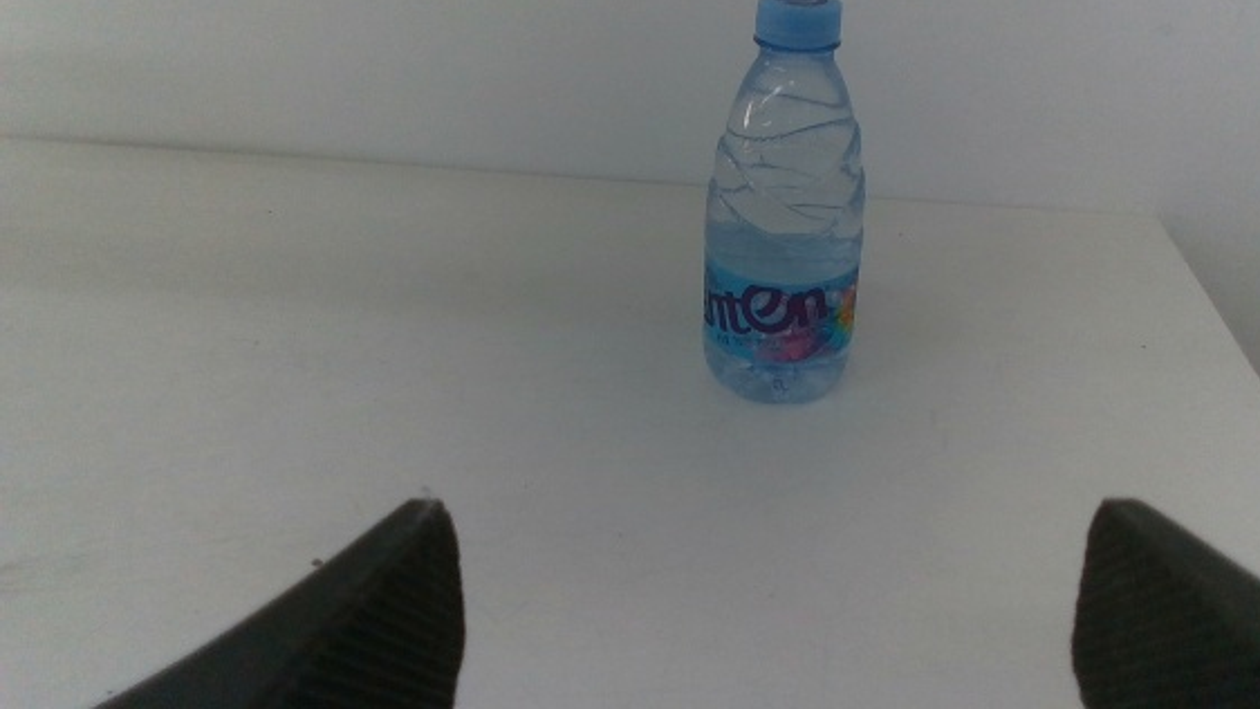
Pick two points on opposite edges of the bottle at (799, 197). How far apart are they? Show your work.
Real size ~ 6.2 cm
Endpoints: (709, 192), (864, 201)
Apparent size = sqrt((864 - 709)**2 + (201 - 192)**2) = 155 px
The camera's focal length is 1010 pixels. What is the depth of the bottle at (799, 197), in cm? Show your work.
Depth = focal length * real size / apparent size = 1010 * 6.2 / 155 = 40.4 cm
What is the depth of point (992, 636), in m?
0.330
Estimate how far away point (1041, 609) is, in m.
0.341
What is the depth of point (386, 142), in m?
0.643
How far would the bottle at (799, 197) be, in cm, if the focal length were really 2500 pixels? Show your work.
Depth = focal length * real size / apparent size = 2500 * 6.2 / 155 = 100.0 cm
